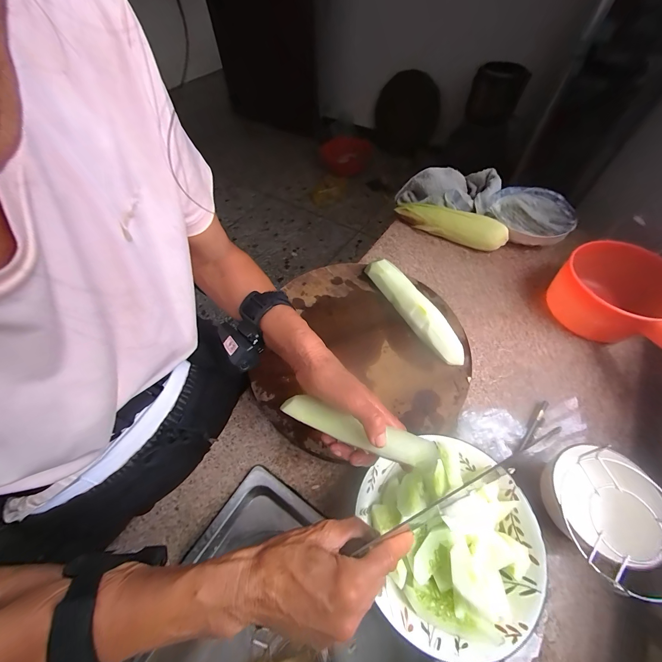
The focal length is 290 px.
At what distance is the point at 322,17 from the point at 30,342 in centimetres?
277.7

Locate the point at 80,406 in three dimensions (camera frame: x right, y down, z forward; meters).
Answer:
(-0.197, 0.059, 0.225)

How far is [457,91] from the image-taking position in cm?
167.6

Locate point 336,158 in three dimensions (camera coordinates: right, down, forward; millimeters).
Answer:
(38, -1309, 2179)

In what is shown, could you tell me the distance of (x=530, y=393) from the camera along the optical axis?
0.474m

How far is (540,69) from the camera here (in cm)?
135.4

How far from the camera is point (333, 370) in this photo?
0.281 m

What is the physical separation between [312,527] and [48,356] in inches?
9.36

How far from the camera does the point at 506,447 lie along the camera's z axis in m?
0.422

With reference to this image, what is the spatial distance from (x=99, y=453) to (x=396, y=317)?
17.32 inches

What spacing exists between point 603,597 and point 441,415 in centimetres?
26.2

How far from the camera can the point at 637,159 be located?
3.688 ft

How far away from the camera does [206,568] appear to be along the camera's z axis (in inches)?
8.71

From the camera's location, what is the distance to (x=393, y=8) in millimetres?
1730

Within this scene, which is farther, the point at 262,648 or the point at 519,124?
the point at 519,124

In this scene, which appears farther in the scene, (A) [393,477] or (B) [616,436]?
(B) [616,436]

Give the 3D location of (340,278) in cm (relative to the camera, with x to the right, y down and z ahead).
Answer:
(2.0, -10.4, 56.9)

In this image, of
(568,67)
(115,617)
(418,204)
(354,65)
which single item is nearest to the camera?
(115,617)

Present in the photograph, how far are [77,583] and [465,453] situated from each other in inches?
15.69

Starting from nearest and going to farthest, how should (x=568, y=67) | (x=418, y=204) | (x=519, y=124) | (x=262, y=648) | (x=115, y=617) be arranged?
(x=115, y=617), (x=262, y=648), (x=418, y=204), (x=568, y=67), (x=519, y=124)

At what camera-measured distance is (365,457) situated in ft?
1.004

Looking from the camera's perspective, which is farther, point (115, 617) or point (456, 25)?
point (456, 25)

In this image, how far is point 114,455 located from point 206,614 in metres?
0.196
